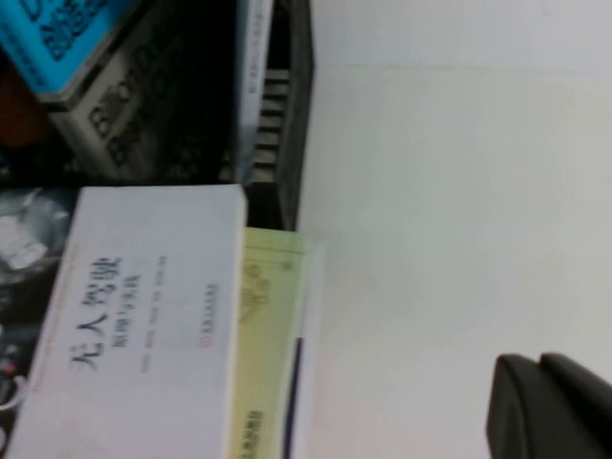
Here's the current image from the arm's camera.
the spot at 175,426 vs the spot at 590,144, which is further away the spot at 590,144
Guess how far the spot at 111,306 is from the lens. 32.3 centimetres
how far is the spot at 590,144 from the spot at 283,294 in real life 32.9 centimetres
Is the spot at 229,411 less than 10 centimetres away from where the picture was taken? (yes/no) no
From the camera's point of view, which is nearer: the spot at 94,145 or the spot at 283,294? the spot at 283,294
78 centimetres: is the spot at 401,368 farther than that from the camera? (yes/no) no
